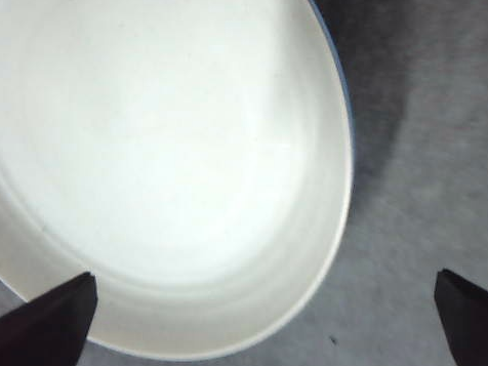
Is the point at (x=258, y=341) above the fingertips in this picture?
No.

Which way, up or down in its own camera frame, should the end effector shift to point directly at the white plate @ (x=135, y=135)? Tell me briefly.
It's up.

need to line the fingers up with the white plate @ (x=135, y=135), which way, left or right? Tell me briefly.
For the white plate @ (x=135, y=135), it's left.

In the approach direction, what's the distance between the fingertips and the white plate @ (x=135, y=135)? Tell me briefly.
10.3 centimeters forward.

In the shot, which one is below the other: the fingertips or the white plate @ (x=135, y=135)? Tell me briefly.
The fingertips appear below the white plate @ (x=135, y=135) in the shot.

